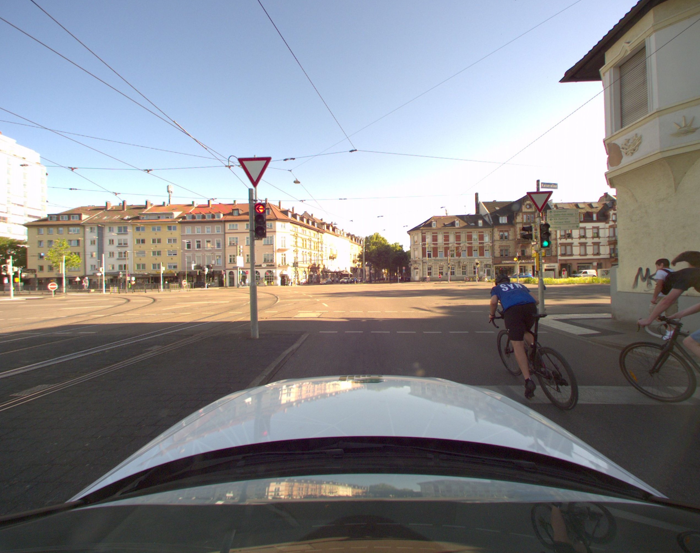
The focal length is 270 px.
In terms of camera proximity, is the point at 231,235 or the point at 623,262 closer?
the point at 623,262

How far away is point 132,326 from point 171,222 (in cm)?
6060

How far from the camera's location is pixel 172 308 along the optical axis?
13278 mm

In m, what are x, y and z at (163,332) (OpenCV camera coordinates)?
(-4.93, 1.47, 7.24)

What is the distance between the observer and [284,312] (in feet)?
35.2

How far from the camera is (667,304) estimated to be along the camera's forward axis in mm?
2862

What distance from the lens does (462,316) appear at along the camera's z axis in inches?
366

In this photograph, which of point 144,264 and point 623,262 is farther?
point 144,264

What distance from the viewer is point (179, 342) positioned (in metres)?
6.10

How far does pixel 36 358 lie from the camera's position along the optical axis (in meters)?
5.07

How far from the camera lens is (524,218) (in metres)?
55.3

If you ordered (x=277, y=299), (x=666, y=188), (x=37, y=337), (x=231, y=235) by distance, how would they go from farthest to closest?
1. (x=231, y=235)
2. (x=277, y=299)
3. (x=37, y=337)
4. (x=666, y=188)

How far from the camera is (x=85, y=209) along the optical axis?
6606 cm

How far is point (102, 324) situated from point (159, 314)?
2.43 meters

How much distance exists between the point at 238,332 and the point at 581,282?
110 feet

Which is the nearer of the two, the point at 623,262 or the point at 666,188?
the point at 666,188

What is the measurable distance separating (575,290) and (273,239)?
51516mm

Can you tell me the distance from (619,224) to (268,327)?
33.7ft

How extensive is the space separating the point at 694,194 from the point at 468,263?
5409 cm

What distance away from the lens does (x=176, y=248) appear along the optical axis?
2343 inches

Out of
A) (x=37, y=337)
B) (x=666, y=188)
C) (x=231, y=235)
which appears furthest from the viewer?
(x=231, y=235)

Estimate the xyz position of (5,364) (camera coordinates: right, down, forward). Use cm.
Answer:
(-595, 150, 480)

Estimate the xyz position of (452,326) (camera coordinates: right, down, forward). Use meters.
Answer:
(2.97, 1.42, 7.61)
